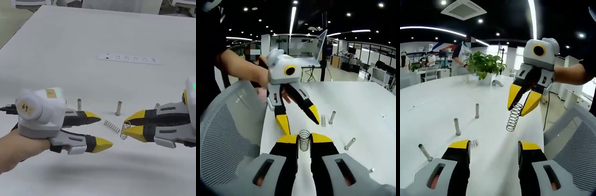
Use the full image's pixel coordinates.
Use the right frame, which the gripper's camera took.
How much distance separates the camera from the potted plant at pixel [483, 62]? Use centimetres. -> About 73.7 cm.
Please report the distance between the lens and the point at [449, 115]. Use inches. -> Roughly 12.0 in.
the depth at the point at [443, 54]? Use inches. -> About 114.6 in.
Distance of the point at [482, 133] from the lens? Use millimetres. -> 251 mm or so.
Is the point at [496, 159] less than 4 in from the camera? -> No.
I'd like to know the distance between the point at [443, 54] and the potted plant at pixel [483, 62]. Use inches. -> That's roughly 139.4 in.
